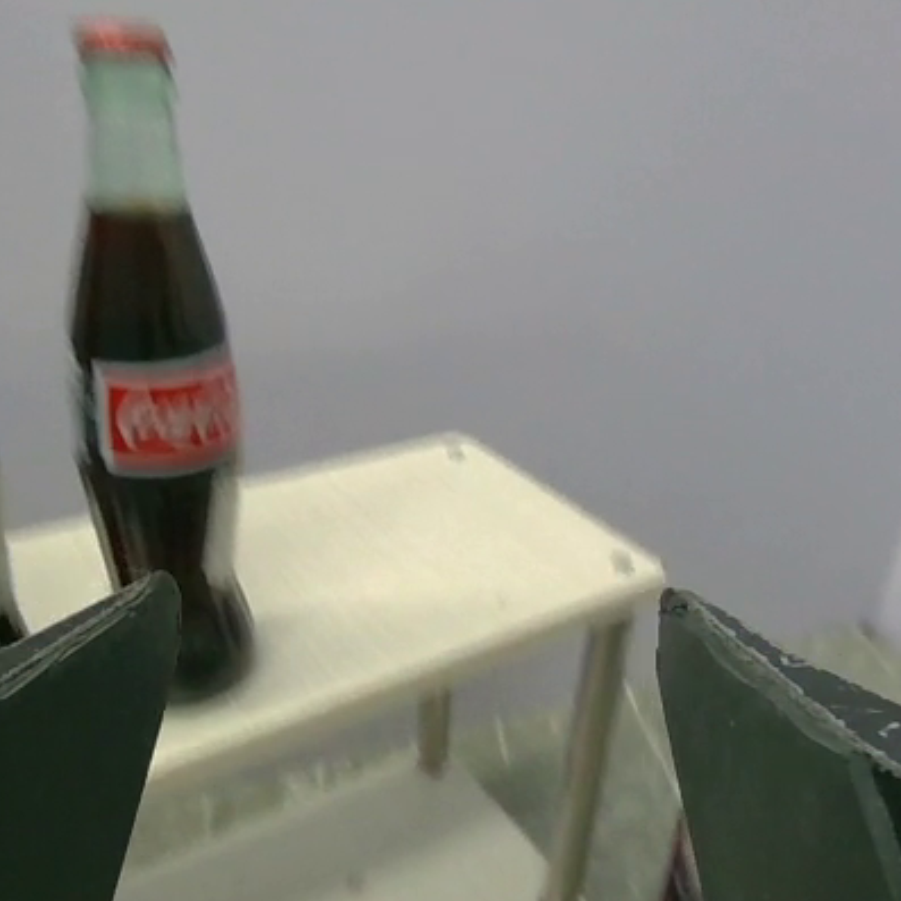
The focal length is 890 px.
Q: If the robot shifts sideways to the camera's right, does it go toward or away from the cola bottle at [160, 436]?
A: Away from.
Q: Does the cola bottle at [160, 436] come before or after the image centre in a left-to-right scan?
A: Before.
